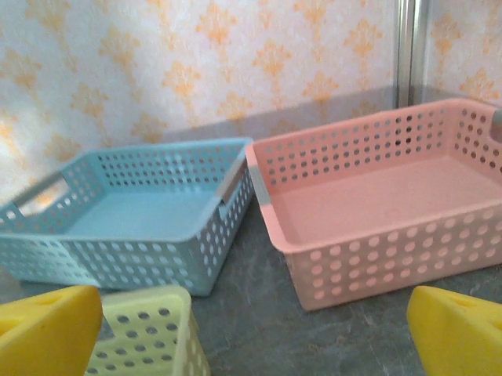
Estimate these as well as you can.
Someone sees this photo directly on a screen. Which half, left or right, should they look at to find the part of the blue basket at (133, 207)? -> left
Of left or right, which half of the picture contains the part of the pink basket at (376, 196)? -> right
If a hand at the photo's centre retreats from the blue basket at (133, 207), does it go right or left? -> right
